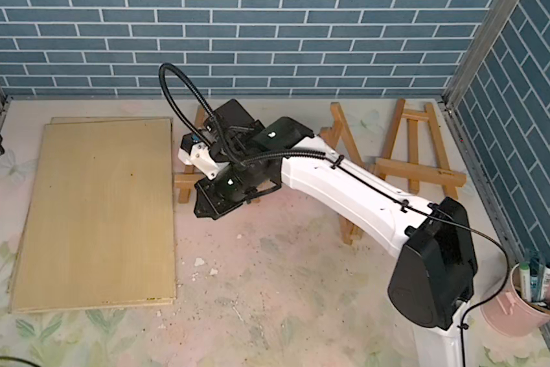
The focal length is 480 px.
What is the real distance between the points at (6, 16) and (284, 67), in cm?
66.6
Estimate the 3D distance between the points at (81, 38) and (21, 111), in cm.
26.0
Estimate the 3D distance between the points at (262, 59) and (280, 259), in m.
0.492
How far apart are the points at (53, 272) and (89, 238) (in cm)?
9.2
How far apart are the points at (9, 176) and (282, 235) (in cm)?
62.2
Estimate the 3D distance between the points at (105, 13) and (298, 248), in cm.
66.4
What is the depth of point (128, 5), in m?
1.058
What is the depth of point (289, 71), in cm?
120.7
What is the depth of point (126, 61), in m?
1.180
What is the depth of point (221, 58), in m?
1.175
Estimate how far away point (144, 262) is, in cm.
92.2
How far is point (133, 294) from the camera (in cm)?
88.4
